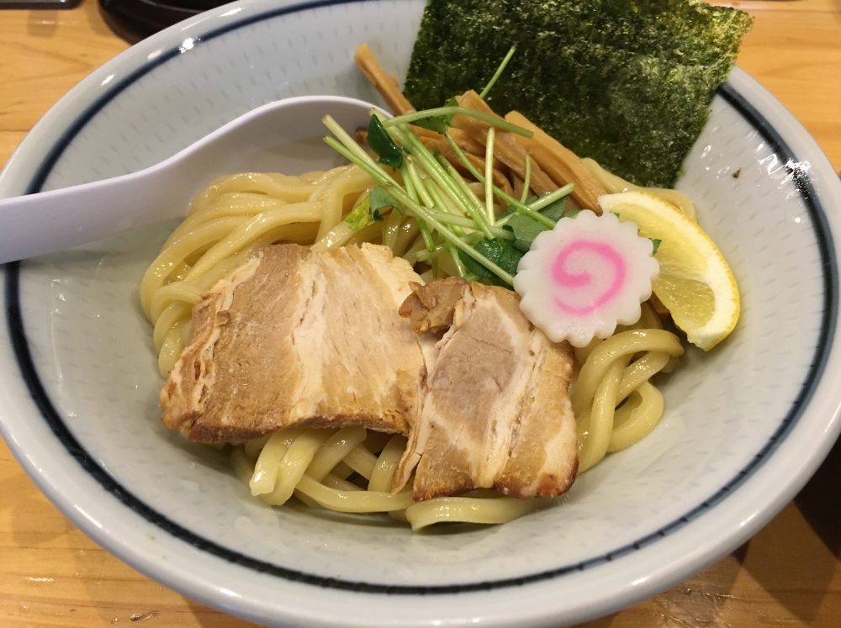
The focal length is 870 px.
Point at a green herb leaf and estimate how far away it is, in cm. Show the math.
Location: (532, 225)
Edges: (514, 234), (577, 209)
Size in pixels = √((577 − 514)² + (234 − 209)²) = 68 px
Real size ≈ 1.9 cm
Depth = focal length × real size ÷ size in pixels = 870 × 1.9 ÷ 68 = 24.3 cm
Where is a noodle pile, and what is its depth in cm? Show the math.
Location: (359, 449)
Edges: (149, 268), (658, 419)
Size in pixels = √((658 − 149)² + (419 − 268)²) = 531 px
Real size ≈ 14.4 cm
Depth = focal length × real size ÷ size in pixels = 870 × 14.4 ÷ 531 = 23.6 cm
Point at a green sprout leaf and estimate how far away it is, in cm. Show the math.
Location: (495, 255)
Edges: (465, 266), (523, 253)
Size in pixels = √((523 − 465)² + (266 − 253)²) = 59 px
Real size ≈ 1.6 cm
Depth = focal length × real size ÷ size in pixels = 870 × 1.6 ÷ 59 = 23.6 cm
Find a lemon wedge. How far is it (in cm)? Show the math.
Location: (683, 266)
Edges: (634, 191), (727, 335)
Size in pixels = √((727 − 634)² + (335 − 191)²) = 171 px
Real size ≈ 4.6 cm
Depth = focal length × real size ÷ size in pixels = 870 × 4.6 ÷ 171 = 23.4 cm
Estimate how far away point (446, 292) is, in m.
0.224
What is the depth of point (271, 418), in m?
0.210
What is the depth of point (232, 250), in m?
0.251
